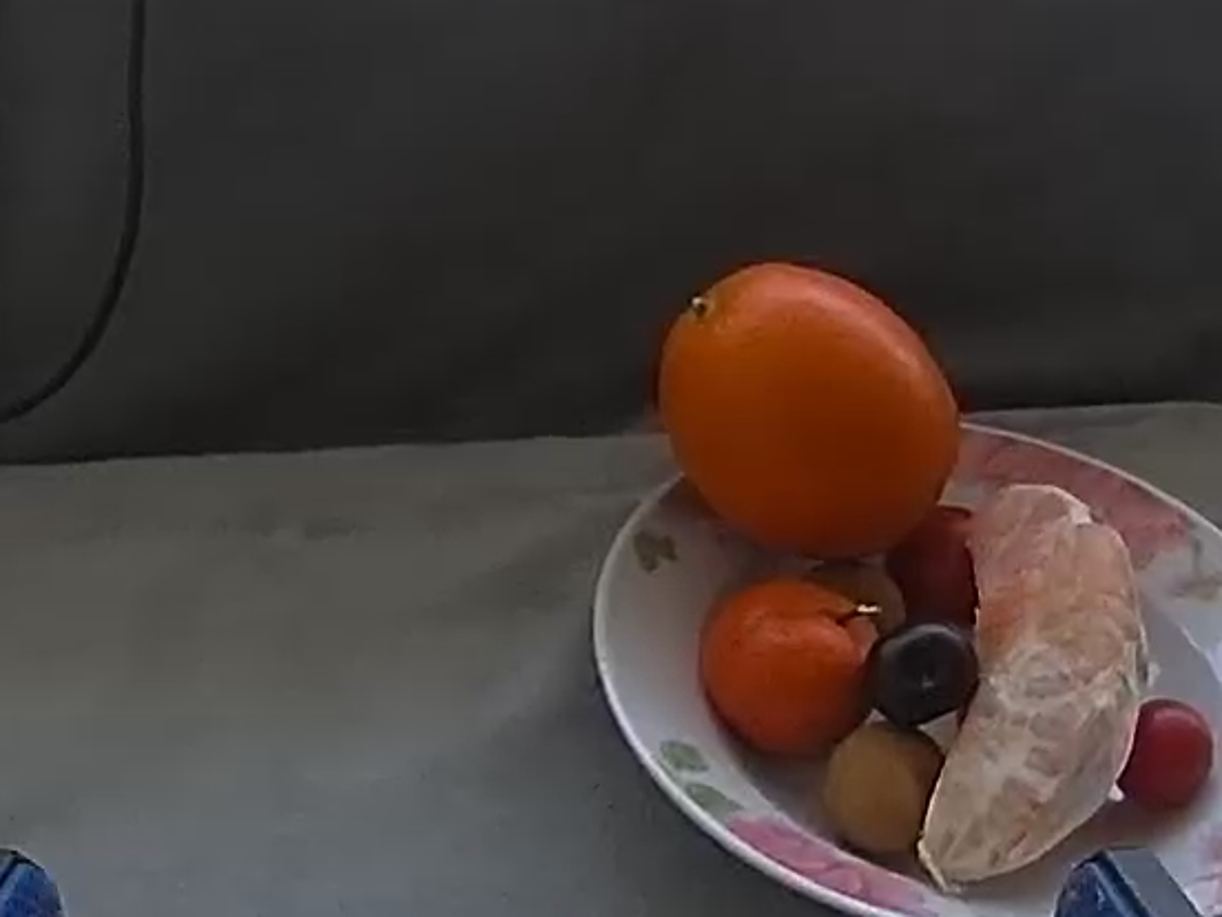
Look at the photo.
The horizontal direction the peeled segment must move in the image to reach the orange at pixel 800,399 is left.
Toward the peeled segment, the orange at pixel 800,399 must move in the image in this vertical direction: down.
